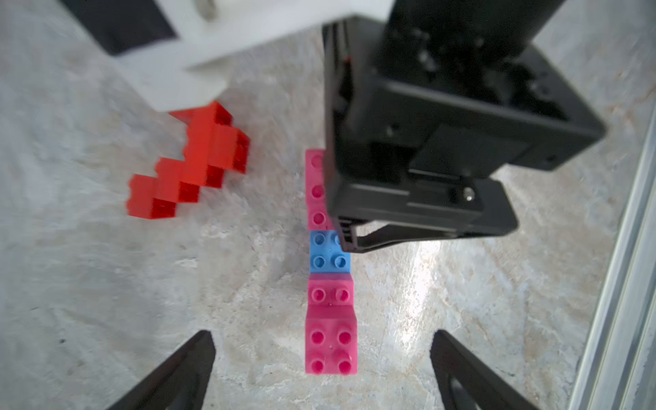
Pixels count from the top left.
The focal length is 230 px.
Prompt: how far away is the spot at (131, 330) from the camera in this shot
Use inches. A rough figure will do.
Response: approx. 9 inches

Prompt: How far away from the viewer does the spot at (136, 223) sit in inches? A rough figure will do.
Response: approx. 8 inches

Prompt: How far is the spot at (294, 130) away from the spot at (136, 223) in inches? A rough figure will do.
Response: approx. 7 inches

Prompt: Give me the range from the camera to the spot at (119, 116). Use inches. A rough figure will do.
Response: approx. 8 inches

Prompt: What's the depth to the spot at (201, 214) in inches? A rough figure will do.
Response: approx. 8 inches

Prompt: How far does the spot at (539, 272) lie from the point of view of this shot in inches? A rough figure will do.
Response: approx. 8 inches

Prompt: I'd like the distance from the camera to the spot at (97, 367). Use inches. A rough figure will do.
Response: approx. 9 inches

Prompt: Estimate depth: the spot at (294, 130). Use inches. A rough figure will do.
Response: approx. 8 inches

